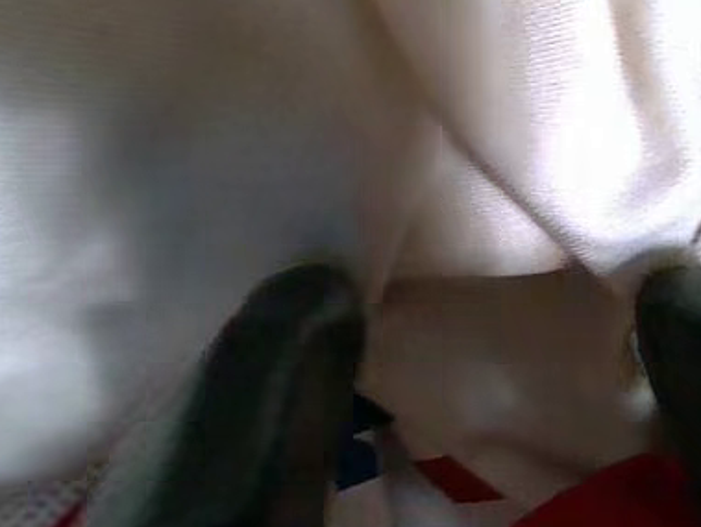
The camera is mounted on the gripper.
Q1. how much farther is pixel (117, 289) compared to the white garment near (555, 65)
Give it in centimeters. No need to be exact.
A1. 2

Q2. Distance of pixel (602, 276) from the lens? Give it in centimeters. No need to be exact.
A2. 10

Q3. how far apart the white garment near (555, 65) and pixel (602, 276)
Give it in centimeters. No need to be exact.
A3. 3

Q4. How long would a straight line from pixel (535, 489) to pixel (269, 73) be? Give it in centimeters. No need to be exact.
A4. 8

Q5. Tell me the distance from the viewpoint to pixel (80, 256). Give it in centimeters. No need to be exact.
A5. 10

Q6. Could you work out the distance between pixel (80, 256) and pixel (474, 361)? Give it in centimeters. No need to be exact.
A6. 6

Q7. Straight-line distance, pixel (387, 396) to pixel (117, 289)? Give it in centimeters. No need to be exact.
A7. 4

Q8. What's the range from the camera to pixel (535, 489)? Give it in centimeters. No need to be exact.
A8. 12

